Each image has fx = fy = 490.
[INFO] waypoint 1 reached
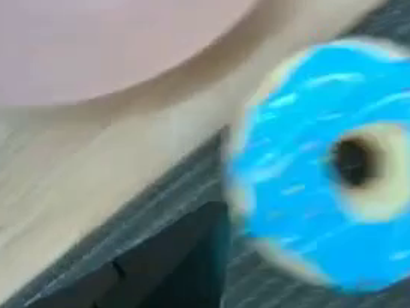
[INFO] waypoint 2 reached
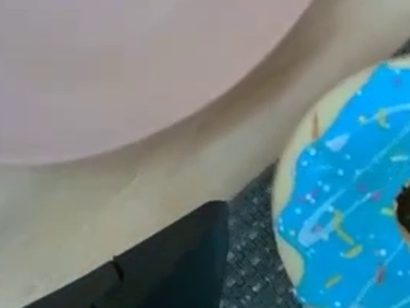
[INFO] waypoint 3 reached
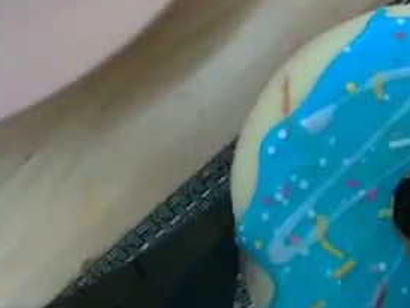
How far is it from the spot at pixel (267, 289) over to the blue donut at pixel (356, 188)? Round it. Around 3 centimetres.
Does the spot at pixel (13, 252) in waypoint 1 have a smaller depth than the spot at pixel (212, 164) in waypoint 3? No.
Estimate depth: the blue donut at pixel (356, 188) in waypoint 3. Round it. Around 9 centimetres.
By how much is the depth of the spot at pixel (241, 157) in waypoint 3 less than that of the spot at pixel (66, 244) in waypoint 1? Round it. 10 centimetres.
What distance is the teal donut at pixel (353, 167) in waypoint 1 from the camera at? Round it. Around 15 centimetres.
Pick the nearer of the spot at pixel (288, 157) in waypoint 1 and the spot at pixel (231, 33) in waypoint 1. The spot at pixel (288, 157) in waypoint 1.
